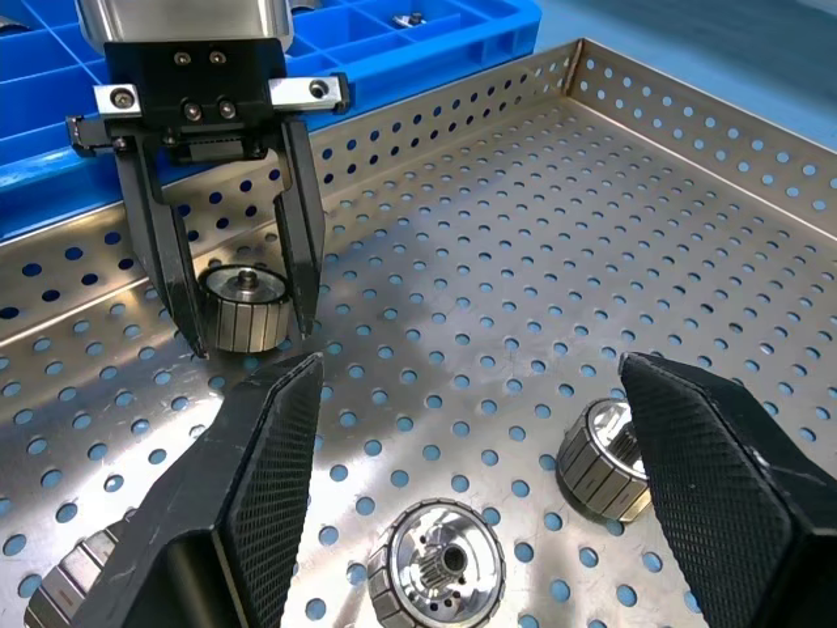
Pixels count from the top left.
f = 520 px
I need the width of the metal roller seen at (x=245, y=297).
That'd be about 3.1cm.
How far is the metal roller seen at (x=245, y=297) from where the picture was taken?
19.9cm.
